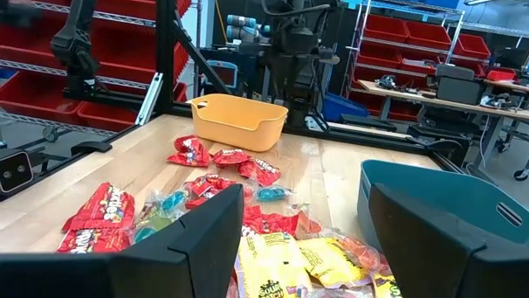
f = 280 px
Question: Relative to where the hand is now, is the blue-teal bin @ [463, 195] left or right?
Answer: right

Question: alignment move for the yellow candy packet @ [328, 265], in cm?
Answer: right: 4.3 and down: 17.4

Question: Quick one: gripper-relative move to the red candy packet @ [106, 212], all three components, in cm?
Answer: left: 21.3, down: 13.2 and forward: 18.3

